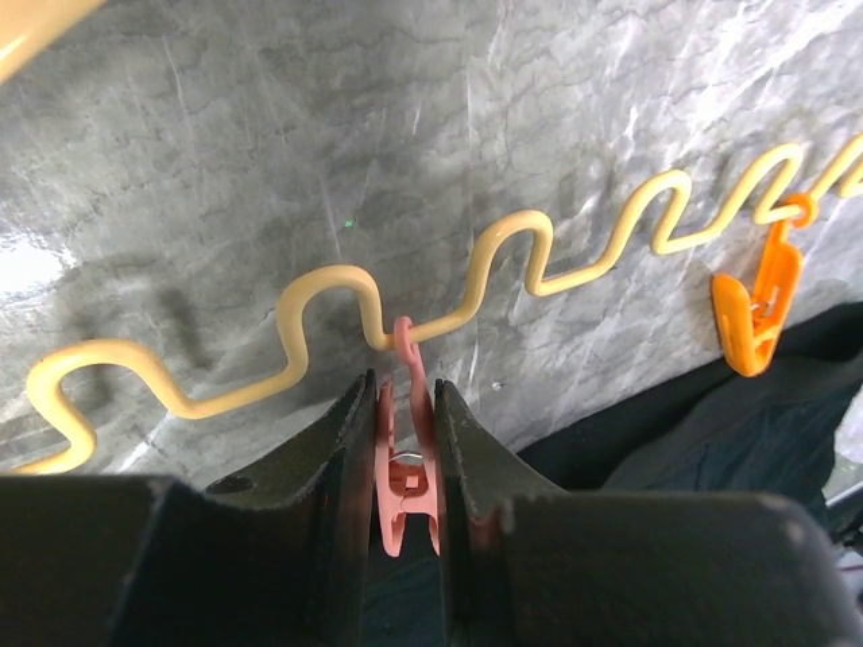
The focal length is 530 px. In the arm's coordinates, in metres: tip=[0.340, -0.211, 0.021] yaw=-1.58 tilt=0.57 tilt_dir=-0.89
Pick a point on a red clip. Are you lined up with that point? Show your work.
Red clip: pixel (406, 488)
Spot straight below the gripper: (408, 389)
Gap right in the image ≈ -0.006 m
Gap up in the image ≈ -0.028 m
Image right, in the arm's axes = (cos(yaw), sin(yaw)) = (cos(-1.58), sin(-1.58)) = (-0.009, -1.000)
Image up, in the arm's axes = (-sin(yaw), cos(yaw)) = (1.000, -0.009)
Move = gap right × image right + gap up × image up = -0.006 × (-0.009, -1.000) + (-0.028) × (1.000, -0.009) = (-0.028, 0.006) m
Goal = tip + move = (0.340, -0.211) + (-0.028, 0.006) = (0.312, -0.205) m
Distance to move = √((-0.028)² + 0.006²) = 0.029 m
Lined up (within 0.02 m)? 0.029 ≥ 0.02, so no
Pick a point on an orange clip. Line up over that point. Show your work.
Orange clip: pixel (750, 322)
Spot straight below the gripper: (408, 389)
Gap right in the image ≈ 0.143 m
Gap up in the image ≈ -0.011 m (as if seen from straight overhead; perspective puts the point's pixel above the landing spot)
Image right, in the arm's axes = (cos(yaw), sin(yaw)) = (cos(-1.58), sin(-1.58)) = (-0.009, -1.000)
Image up, in the arm's axes = (-sin(yaw), cos(yaw)) = (1.000, -0.009)
Move = gap right × image right + gap up × image up = 0.143 × (-0.009, -1.000) + (-0.011) × (1.000, -0.009) = (-0.012, -0.143) m
Goal = tip + move = (0.340, -0.211) + (-0.012, -0.143) = (0.328, -0.354) m
Distance to move = √((-0.012)² + (-0.143)²) = 0.144 m
Lined up to begin with (within 0.02 m)? 0.144 ≥ 0.02, so no
